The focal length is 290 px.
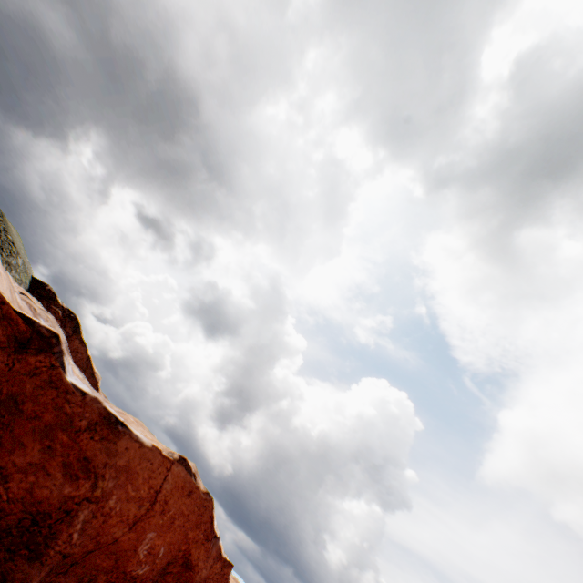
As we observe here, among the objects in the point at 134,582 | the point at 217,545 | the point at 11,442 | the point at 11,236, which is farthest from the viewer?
the point at 11,236

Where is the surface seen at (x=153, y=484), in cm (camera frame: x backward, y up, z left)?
(-1395, -922, 661)

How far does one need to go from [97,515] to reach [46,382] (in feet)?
19.9

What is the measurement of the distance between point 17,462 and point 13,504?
152 cm

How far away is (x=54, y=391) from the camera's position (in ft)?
38.5

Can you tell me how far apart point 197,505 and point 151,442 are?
5.14 meters

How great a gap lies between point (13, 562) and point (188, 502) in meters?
6.95

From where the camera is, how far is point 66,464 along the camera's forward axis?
456 inches

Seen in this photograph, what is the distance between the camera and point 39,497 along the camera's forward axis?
11.1 m

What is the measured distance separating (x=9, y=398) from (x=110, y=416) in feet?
12.0

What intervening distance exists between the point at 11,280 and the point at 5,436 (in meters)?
10.8

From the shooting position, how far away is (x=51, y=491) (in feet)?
37.0

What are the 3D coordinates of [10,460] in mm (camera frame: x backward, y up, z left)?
(-11008, -6381, 10612)

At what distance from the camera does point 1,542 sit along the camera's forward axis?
11.1 metres

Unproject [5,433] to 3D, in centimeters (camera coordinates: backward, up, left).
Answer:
(-1113, -541, 1091)

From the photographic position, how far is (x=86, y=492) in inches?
469

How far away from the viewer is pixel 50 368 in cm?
1191

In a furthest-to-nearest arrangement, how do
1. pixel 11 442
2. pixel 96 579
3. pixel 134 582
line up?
pixel 134 582, pixel 96 579, pixel 11 442

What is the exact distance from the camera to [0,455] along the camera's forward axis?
11.0m

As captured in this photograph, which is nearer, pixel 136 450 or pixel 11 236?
pixel 136 450

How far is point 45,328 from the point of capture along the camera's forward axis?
12164mm

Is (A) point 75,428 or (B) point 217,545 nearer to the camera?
(A) point 75,428

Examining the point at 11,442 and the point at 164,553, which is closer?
the point at 11,442
